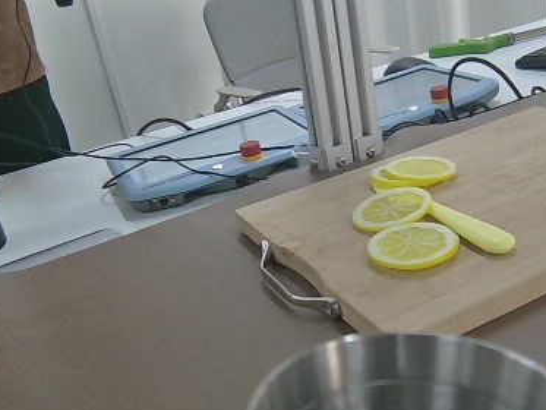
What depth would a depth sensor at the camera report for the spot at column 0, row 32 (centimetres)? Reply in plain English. The camera is separated from the spot at column 0, row 32 by 142.2 cm.
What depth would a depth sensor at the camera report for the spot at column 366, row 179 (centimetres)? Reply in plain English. The camera is separated from the spot at column 366, row 179 by 56.9 cm.
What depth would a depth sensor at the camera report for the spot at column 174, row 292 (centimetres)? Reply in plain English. The camera is separated from the spot at column 174, row 292 by 49.1 cm.
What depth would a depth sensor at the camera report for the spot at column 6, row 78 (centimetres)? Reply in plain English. The camera is separated from the spot at column 6, row 78 by 141.9 cm.
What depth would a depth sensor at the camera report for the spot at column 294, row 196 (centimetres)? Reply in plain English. The camera is separated from the spot at column 294, row 196 by 56.1 cm.
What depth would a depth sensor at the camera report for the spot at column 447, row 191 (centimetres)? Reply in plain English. The camera is separated from the spot at column 447, row 191 by 51.6 cm.
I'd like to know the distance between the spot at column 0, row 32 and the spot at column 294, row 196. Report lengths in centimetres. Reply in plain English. Measured in 3D, the distance from the spot at column 0, row 32 to the spot at column 294, row 196 is 107.5 cm.
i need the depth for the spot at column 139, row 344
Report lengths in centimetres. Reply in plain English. Relative to the camera, the spot at column 139, row 344 sits at a depth of 43.6 cm.
